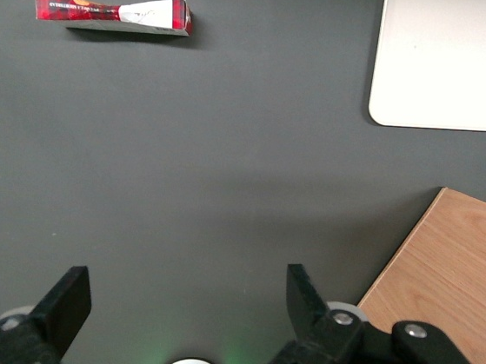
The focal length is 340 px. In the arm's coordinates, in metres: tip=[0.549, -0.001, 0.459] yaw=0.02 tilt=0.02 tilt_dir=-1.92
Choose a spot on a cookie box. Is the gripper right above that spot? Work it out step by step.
Cookie box: at (113, 16)
Where the gripper would land: (204, 141)
Gap right in the image ≈ -0.120 m
Gap up in the image ≈ 0.193 m
Image right, in the arm's axes = (cos(yaw), sin(yaw)) = (cos(0.02), sin(0.02)) = (1.000, 0.020)
Image up, in the arm's axes = (-sin(yaw), cos(yaw)) = (-0.020, 1.000)
Move = gap right × image right + gap up × image up = -0.120 × (1.000, 0.020) + 0.193 × (-0.020, 1.000) = (-0.124, 0.191) m
Goal = tip + move = (0.549, -0.001) + (-0.124, 0.191) = (0.425, 0.190) m
Distance to move = √((-0.124)² + 0.191²) = 0.228 m
Lined up (within 0.02 m)? 0.228 ≥ 0.02, so no
